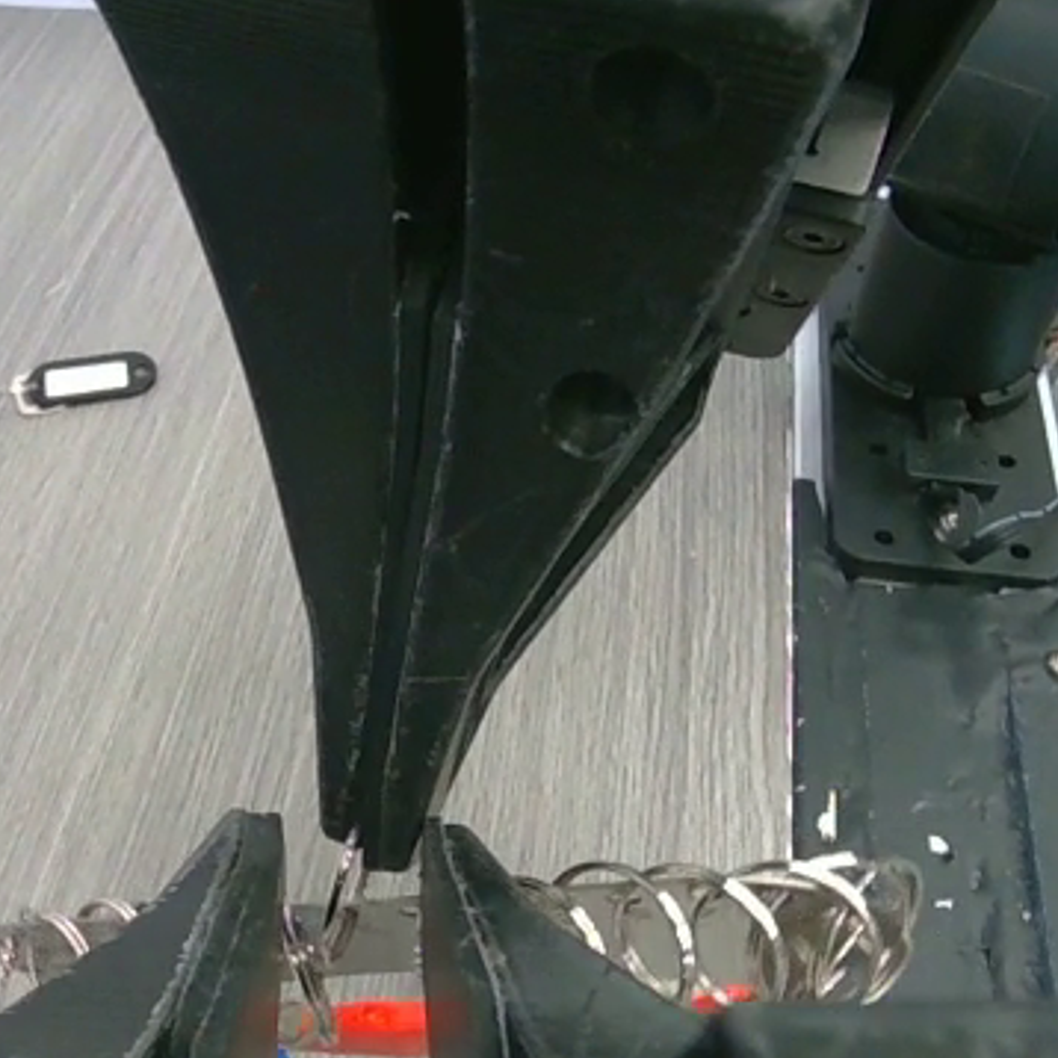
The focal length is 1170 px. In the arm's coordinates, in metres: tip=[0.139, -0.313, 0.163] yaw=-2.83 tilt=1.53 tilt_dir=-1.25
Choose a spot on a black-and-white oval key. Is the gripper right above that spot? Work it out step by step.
Black-and-white oval key: at (84, 379)
Going straight down, the gripper lands at: (348, 842)
Gap right in the picture ~ -0.114 m
Gap up in the picture ~ 0.280 m
Picture right, in the arm's axes = (cos(yaw), sin(yaw)) = (cos(-2.83), sin(-2.83)) = (-0.952, -0.307)
Picture up, in the arm's axes = (-sin(yaw), cos(yaw)) = (0.307, -0.952)
Move = gap right * picture right + gap up * picture up = -0.114 * (-0.952, -0.307) + 0.280 * (0.307, -0.952) = (0.194, -0.232) m
Target = tip + move = (0.139, -0.313) + (0.194, -0.232) = (0.333, -0.545) m
Distance to move = sqrt(0.194**2 + (-0.232)**2) = 0.302 m
Lined up (within 0.02 m)? 0.302 >= 0.02, so no
